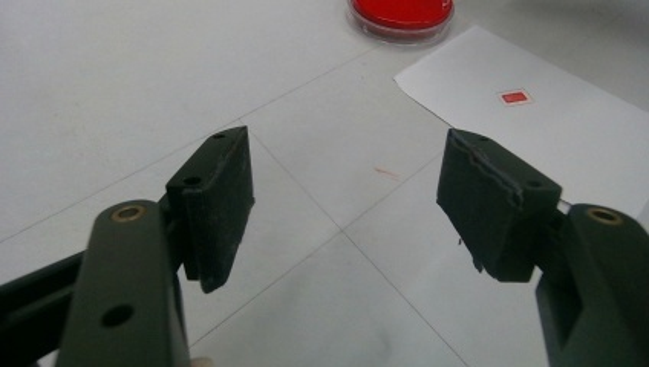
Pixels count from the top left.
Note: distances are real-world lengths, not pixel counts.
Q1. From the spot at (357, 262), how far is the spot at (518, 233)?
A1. About 8.3 cm

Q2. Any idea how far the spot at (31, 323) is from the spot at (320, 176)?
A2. About 12.9 cm

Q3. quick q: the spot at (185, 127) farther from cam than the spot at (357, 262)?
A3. Yes

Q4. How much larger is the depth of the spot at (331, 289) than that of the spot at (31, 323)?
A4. About 8.2 cm

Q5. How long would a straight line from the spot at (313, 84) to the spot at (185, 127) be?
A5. About 8.2 cm

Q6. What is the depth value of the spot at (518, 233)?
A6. About 7.6 cm

